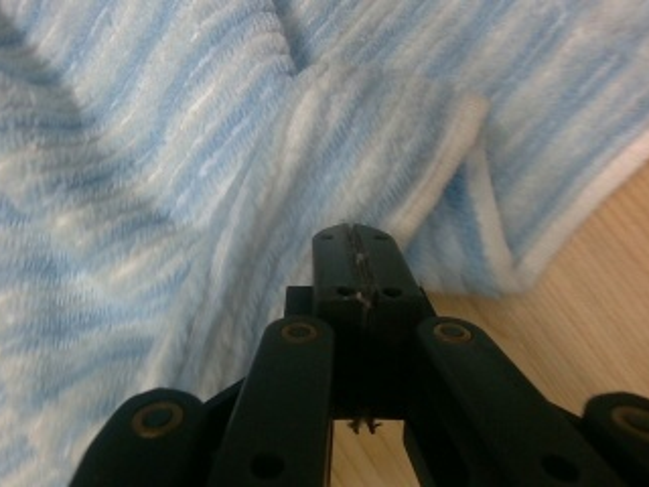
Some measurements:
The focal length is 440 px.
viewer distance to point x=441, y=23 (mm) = 141
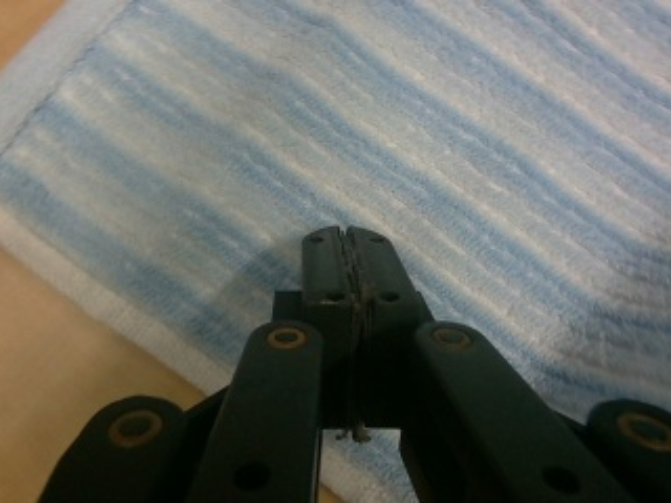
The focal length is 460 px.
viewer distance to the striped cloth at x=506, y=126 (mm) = 121
